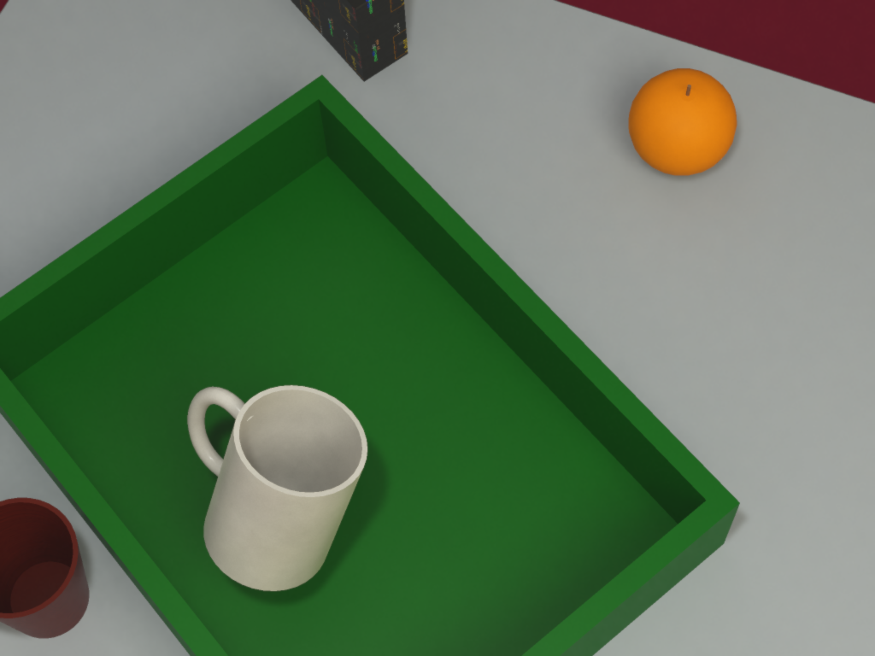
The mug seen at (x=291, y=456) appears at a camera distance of 99.7 centimeters.
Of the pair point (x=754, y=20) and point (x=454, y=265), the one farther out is point (x=754, y=20).
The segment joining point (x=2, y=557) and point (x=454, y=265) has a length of 34.0 centimeters.
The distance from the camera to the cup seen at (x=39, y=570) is 105.8 centimeters.
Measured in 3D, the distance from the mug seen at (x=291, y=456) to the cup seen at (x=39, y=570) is 19.1 centimeters.
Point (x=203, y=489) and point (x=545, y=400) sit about 22.9 centimeters from each other.
